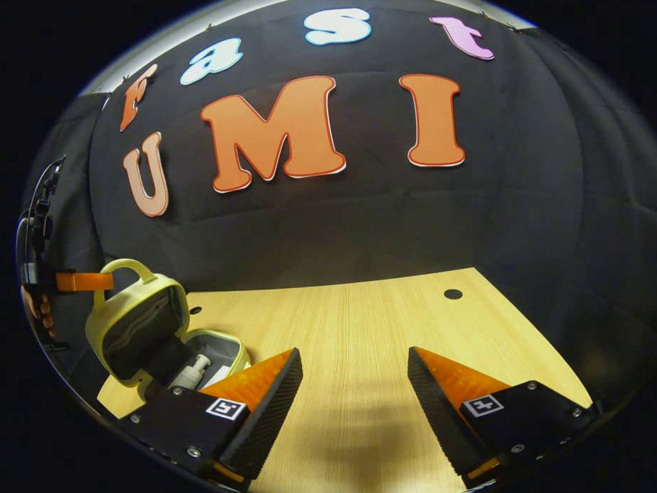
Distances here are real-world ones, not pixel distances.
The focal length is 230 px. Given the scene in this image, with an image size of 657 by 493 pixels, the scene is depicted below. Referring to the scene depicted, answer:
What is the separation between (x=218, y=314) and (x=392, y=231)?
591 millimetres

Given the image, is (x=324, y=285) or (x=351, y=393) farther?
(x=324, y=285)

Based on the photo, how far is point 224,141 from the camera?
0.49 metres

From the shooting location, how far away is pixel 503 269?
1.955ft

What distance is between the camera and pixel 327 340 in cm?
48.0

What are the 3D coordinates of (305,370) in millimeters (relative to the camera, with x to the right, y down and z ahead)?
(-52, 286, 399)

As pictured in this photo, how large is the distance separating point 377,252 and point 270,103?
53.9 cm

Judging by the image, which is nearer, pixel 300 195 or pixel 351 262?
pixel 300 195

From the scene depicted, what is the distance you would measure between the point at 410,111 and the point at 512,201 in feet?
1.31

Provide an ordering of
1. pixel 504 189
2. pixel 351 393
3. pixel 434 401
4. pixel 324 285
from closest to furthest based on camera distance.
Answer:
pixel 434 401 < pixel 351 393 < pixel 504 189 < pixel 324 285

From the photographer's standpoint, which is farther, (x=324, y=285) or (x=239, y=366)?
(x=324, y=285)

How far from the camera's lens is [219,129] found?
47.4cm

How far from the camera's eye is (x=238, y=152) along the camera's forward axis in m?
0.50

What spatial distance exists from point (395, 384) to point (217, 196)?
66.8cm

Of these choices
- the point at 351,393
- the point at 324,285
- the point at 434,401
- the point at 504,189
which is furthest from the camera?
the point at 324,285

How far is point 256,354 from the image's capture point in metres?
0.46

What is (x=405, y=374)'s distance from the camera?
349 mm

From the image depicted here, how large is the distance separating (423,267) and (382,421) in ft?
1.64

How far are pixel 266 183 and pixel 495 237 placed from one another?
0.68m

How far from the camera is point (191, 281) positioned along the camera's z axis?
74.2 cm

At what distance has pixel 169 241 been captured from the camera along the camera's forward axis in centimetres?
65.8

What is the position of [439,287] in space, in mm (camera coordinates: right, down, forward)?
(327, 137, 601)

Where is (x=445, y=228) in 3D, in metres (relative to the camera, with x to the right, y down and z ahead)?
(0.318, -0.057, 0.560)
